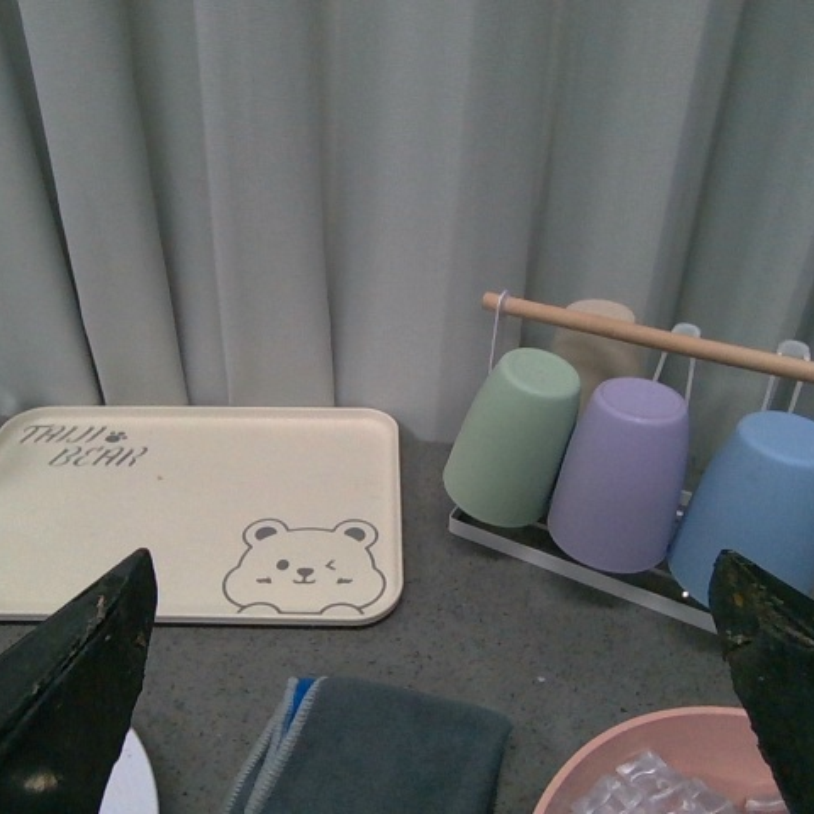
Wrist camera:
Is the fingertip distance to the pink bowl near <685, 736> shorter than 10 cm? nope
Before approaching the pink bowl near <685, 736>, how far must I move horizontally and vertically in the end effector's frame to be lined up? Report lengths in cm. right 13, down 19
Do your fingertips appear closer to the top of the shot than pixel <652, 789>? yep
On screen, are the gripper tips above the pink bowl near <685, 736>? yep
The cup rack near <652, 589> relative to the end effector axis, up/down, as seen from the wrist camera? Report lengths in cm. down 26
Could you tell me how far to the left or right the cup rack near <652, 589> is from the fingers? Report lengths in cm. right 19
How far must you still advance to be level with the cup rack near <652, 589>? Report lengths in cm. 26
